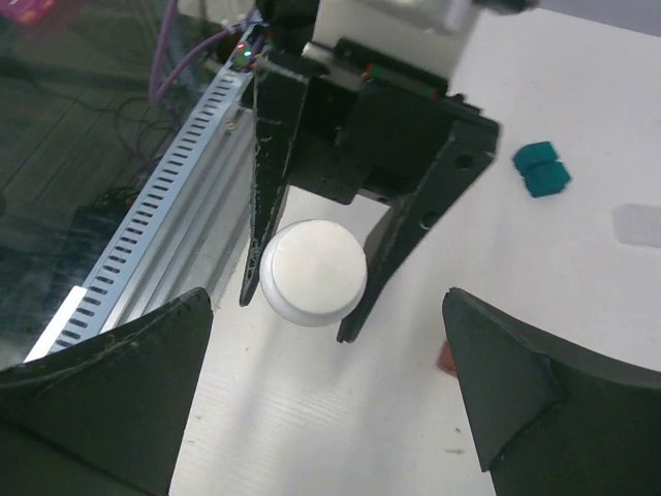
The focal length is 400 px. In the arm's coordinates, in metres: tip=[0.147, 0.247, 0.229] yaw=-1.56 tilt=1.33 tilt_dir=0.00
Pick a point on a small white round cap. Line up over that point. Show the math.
Small white round cap: at (313, 268)
Going straight down, the gripper lands at: (326, 309)
Gap right in the picture ≈ -0.006 m
Gap up in the picture ≈ 0.016 m
Picture right, in the arm's axes = (cos(yaw), sin(yaw)) = (cos(-1.56), sin(-1.56)) = (0.011, -1.000)
Picture up, in the arm's axes = (-sin(yaw), cos(yaw)) = (1.000, 0.011)
Move = gap right × picture right + gap up × picture up = -0.006 × (0.011, -1.000) + 0.016 × (1.000, 0.011) = (0.016, 0.006) m
New position = tip + move = (0.147, 0.247) + (0.016, 0.006) = (0.163, 0.253) m
Length of the move = √(0.016² + 0.006²) = 0.017 m
Lined up before the move (within 0.02 m)? 0.017 < 0.02, so yes
